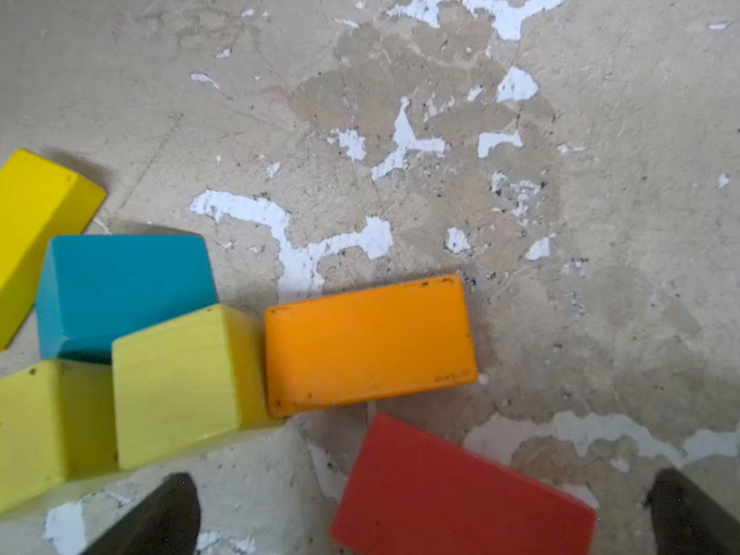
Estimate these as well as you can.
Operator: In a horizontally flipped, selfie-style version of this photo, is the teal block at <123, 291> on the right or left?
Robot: Right.
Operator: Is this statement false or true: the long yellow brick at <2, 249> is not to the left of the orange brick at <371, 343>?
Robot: False.
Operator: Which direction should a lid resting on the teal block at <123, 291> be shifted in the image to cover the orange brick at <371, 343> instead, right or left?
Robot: Right.
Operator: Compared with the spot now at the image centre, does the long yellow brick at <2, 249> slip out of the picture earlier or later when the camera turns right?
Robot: Earlier.
